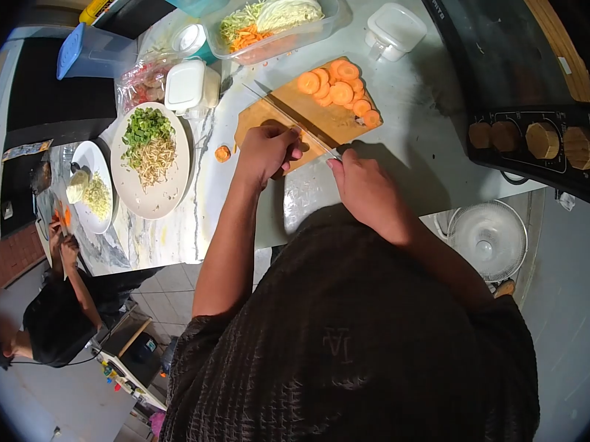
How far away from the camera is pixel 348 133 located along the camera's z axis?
0.336 meters

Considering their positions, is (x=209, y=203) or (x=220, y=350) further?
(x=209, y=203)

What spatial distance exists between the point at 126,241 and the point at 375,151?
0.647 metres

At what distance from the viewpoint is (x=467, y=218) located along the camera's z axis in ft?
3.361

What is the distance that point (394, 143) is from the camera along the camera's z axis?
0.340m

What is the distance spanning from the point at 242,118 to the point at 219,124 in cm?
4.9

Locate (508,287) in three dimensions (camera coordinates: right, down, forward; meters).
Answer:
(1.543, 0.471, 1.035)

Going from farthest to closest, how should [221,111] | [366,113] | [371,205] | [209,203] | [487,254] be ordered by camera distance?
1. [487,254]
2. [209,203]
3. [221,111]
4. [366,113]
5. [371,205]

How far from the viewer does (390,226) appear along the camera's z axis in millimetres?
266

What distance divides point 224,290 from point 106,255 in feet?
1.914

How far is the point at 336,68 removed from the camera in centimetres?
29.0

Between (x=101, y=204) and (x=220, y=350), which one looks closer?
(x=220, y=350)

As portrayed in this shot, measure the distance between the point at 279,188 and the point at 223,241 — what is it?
5.91 inches

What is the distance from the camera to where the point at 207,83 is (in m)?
0.337

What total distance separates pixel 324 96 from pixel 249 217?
216 mm

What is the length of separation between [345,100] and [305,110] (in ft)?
0.216

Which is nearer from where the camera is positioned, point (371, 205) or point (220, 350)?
point (220, 350)

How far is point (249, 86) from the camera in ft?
1.111

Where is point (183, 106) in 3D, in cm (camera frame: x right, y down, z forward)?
(-17.5, -18.1, 29.2)

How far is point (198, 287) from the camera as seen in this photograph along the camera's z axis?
0.294 meters

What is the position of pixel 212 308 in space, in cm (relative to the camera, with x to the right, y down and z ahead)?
(-11.4, 11.8, 28.0)

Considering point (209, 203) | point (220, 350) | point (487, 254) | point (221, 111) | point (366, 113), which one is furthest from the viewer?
point (487, 254)

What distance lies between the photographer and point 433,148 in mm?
331
